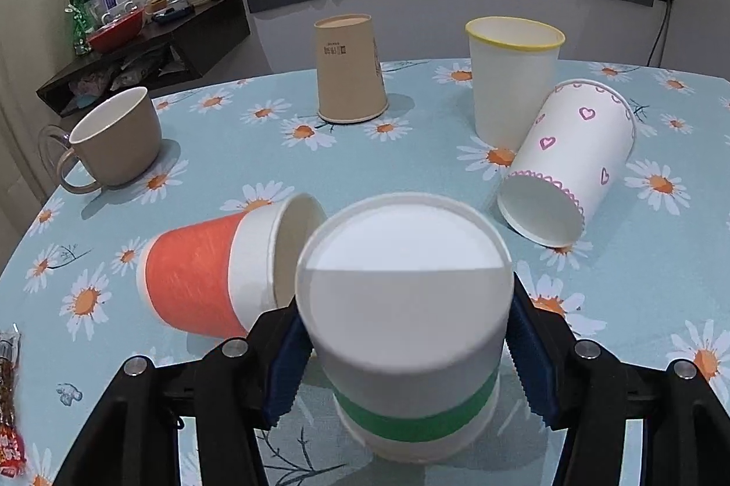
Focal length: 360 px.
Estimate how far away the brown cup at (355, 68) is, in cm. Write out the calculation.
Physical size ≈ 5.6 cm
Opposite edges: (316, 70), (380, 67)
Size in pixels = √((380 − 316)² + (70 − 67)²) = 64 px
Distance = focal length × physical size / size in pixels = 360 × 5.6 / 64 = 31.5 cm
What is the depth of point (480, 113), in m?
0.27
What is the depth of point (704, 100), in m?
0.34
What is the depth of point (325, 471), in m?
0.11
